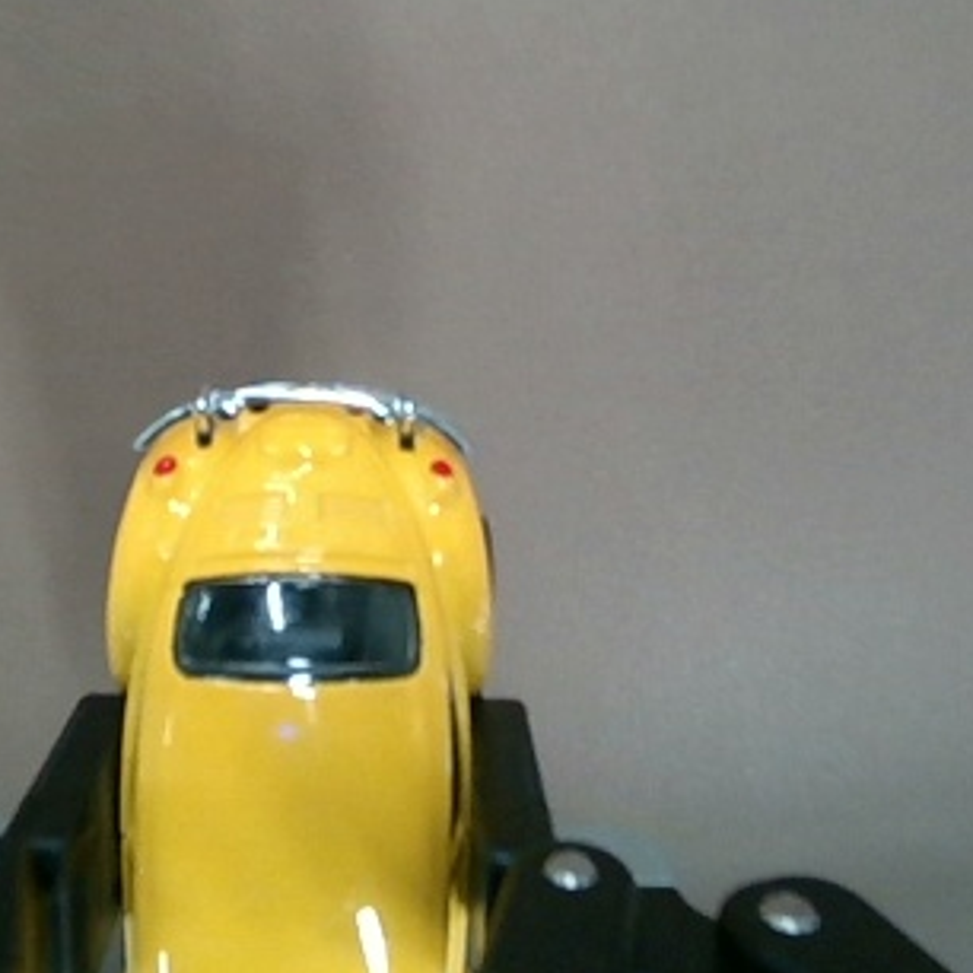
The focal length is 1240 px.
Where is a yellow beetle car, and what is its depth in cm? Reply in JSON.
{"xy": [300, 589], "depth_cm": 13.6}
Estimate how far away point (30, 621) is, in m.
0.238
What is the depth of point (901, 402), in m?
0.233
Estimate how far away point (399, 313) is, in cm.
23.1
